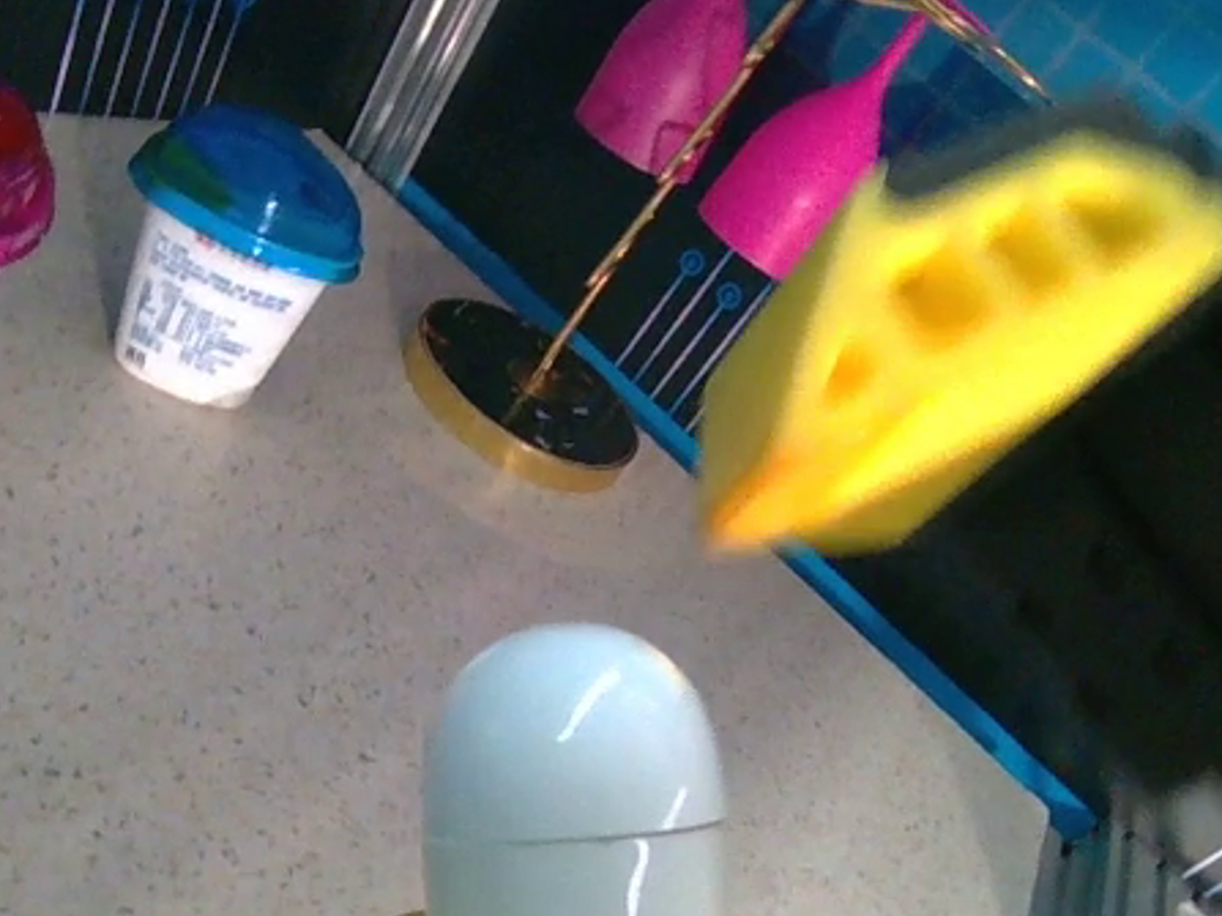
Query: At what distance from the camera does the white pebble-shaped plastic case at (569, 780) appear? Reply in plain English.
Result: Along the camera's viewing axis, the white pebble-shaped plastic case at (569, 780) is 2.6 in out.
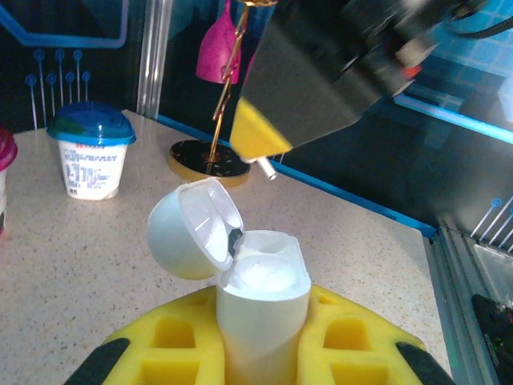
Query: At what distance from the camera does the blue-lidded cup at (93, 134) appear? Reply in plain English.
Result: Along the camera's viewing axis, the blue-lidded cup at (93, 134) is 14.5 in out.
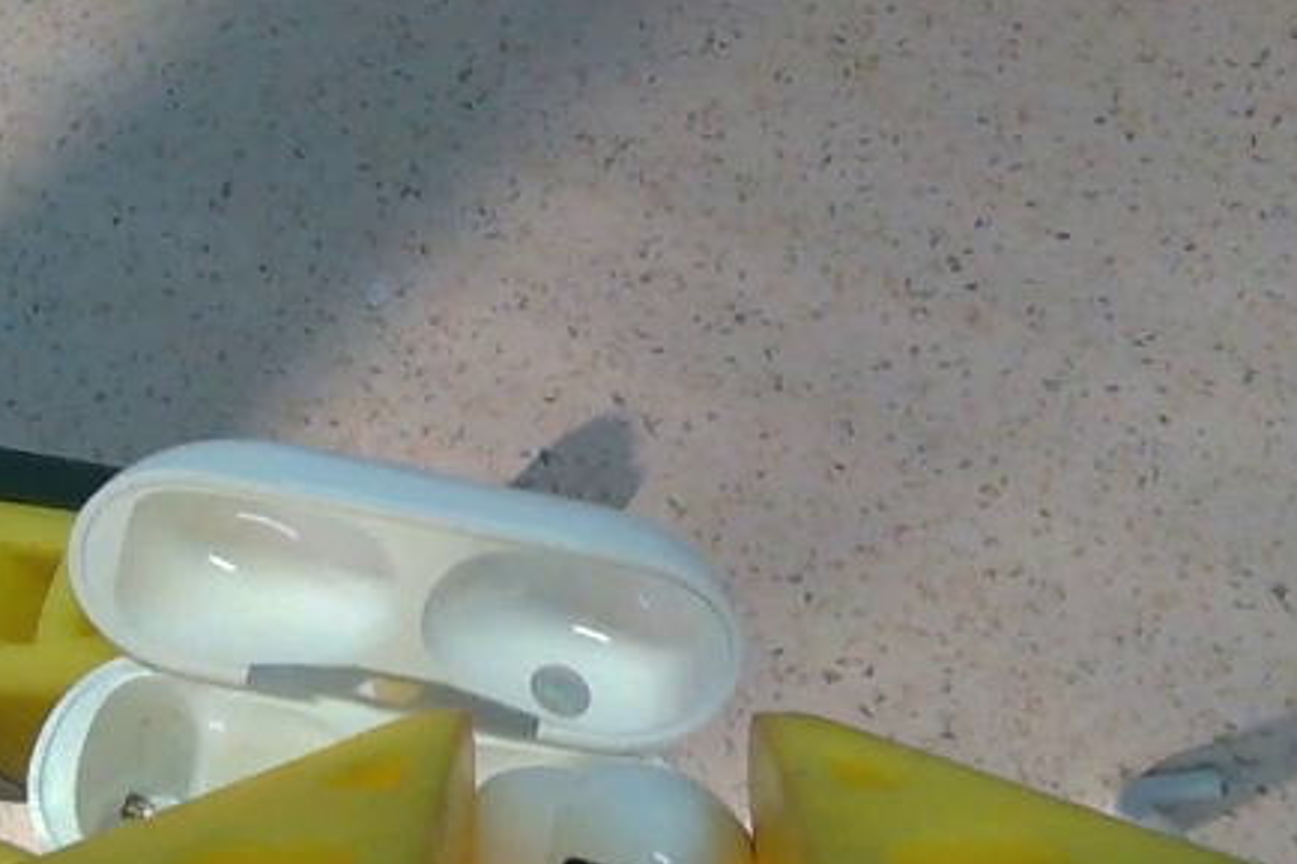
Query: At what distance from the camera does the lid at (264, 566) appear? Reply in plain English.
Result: Along the camera's viewing axis, the lid at (264, 566) is 4.1 in out.
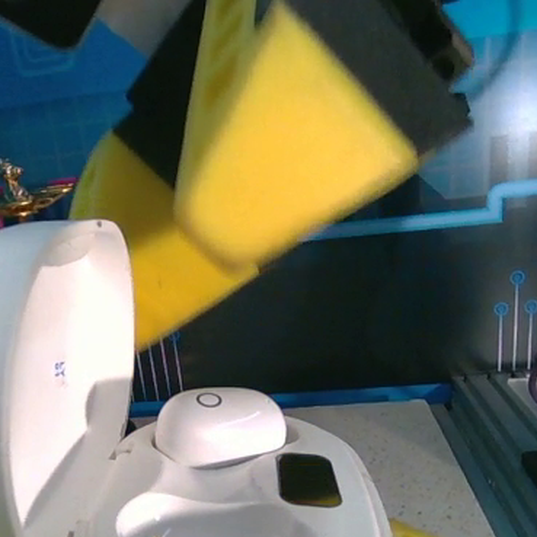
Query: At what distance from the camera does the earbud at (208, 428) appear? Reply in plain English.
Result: Along the camera's viewing axis, the earbud at (208, 428) is 3.3 in out.
